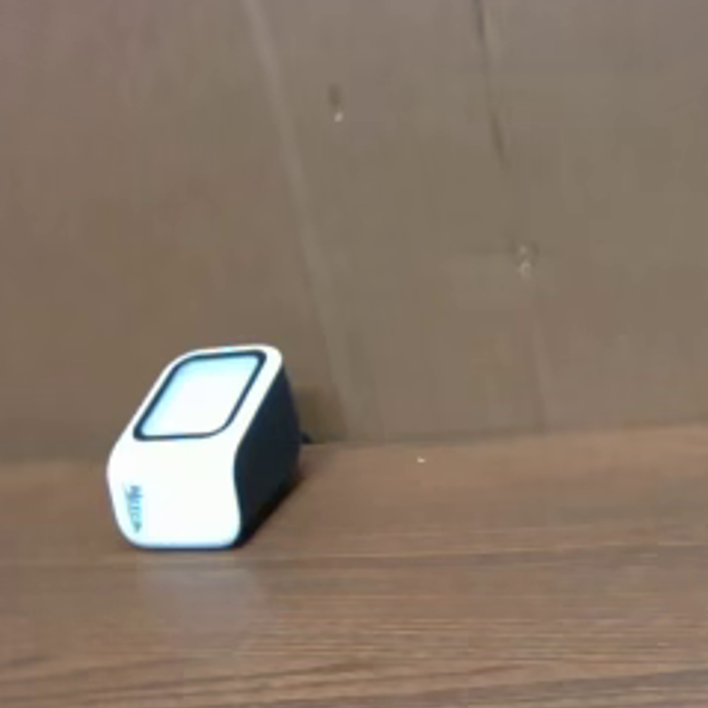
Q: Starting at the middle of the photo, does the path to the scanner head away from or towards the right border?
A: Away from
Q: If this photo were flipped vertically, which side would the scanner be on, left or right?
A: Left
